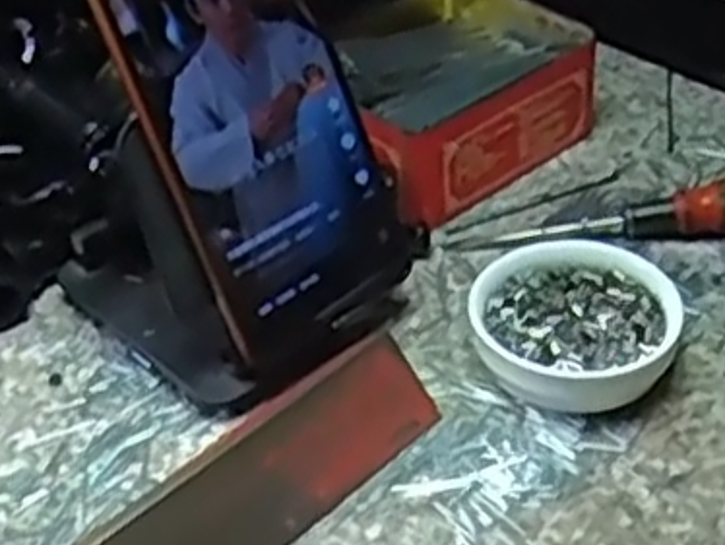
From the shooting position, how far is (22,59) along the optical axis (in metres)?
0.508

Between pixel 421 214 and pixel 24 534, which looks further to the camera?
pixel 421 214

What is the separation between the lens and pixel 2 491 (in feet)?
1.373

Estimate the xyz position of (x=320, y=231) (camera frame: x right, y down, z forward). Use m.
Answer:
(-0.015, -0.015, 0.441)

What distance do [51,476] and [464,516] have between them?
5.43 inches

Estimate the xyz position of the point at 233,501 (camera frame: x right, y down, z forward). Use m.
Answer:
(-0.039, 0.069, 0.386)

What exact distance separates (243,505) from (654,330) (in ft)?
0.502

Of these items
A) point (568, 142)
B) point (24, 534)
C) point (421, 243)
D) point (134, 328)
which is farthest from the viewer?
point (568, 142)

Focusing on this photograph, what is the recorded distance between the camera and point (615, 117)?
588 millimetres

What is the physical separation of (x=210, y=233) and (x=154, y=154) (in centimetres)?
3.2

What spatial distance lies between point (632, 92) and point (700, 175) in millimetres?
80

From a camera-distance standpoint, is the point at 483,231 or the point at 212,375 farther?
the point at 483,231

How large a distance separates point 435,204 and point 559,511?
0.162m

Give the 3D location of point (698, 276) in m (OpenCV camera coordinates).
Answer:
(0.133, 0.002, 0.485)

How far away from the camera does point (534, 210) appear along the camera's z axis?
0.528 m

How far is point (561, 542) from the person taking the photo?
38.6cm

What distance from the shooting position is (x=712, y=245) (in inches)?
19.64

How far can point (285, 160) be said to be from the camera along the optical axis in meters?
0.430

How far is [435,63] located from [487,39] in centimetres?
5.2

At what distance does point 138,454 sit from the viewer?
426 millimetres

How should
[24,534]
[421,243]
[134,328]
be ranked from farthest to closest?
[421,243] > [134,328] > [24,534]

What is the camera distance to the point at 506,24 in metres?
0.599
